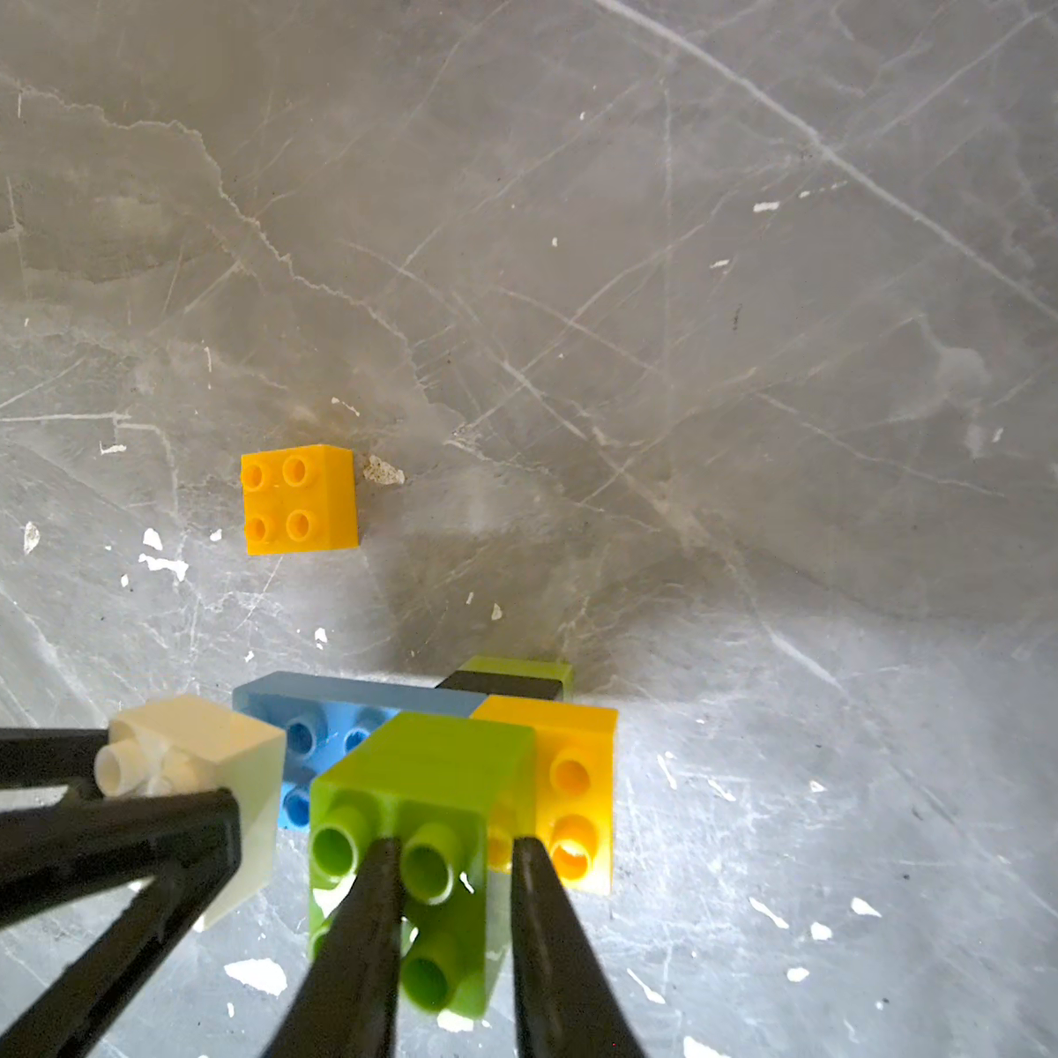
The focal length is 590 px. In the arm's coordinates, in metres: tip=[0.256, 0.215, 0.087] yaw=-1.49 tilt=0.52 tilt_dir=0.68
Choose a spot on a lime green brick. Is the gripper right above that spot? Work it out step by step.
Lime green brick: at (436, 784)
Going straight down, the gripper lands at: (454, 867)
Offset right in the image ≈ -0.002 m
Offset up in the image ≈ 0.014 m
Image right, in the arm's axes = (cos(yaw), sin(yaw)) = (cos(-1.49), sin(-1.49)) = (0.081, -0.997)
Image up, in the arm's axes = (-sin(yaw), cos(yaw)) = (0.997, 0.081)
Move = offset right · image right + offset up · image up = -0.002 · (0.081, -0.997) + 0.014 · (0.997, 0.081) = (0.014, 0.003) m
New position = tip + move = (0.256, 0.215) + (0.014, 0.003) = (0.270, 0.218) m
Length of the move = √(0.014² + 0.003²) = 0.014 m
Lined up (within 0.02 m)? 0.014 < 0.02, so yes
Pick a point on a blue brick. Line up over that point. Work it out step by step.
Blue brick: at (331, 711)
Going straight down, the gripper lands at: (454, 867)
Offset right in the image ≈ -0.040 m
Offset up in the image ≈ 0.009 m
Image right, in the arm's axes = (cos(yaw), sin(yaw)) = (cos(-1.49), sin(-1.49)) = (0.081, -0.997)
Image up, in the arm's axes = (-sin(yaw), cos(yaw)) = (0.997, 0.081)
Move = offset right · image right + offset up · image up = -0.040 · (0.081, -0.997) + 0.009 · (0.997, 0.081) = (0.006, 0.041) m
New position = tip + move = (0.256, 0.215) + (0.006, 0.041) = (0.262, 0.256) m
Length of the move = √(0.006² + 0.041²) = 0.041 m
Already lined up (within 0.02 m)? 0.041 ≥ 0.02, so no
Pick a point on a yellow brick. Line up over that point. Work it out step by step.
Yellow brick: at (301, 482)
Going straight down, the gripper lands at: (454, 867)
Offset right in the image ≈ -0.067 m
Offset up in the image ≈ 0.060 m
Image right, in the arm's axes = (cos(yaw), sin(yaw)) = (cos(-1.49), sin(-1.49)) = (0.081, -0.997)
Image up, in the arm's axes = (-sin(yaw), cos(yaw)) = (0.997, 0.081)
Move = offset right · image right + offset up · image up = -0.067 · (0.081, -0.997) + 0.060 · (0.997, 0.081) = (0.054, 0.072) m
New position = tip + move = (0.256, 0.215) + (0.054, 0.072) = (0.310, 0.287) m
Length of the move = √(0.054² + 0.072²) = 0.090 m
Already lined up (within 0.02 m)? 0.090 ≥ 0.02, so no
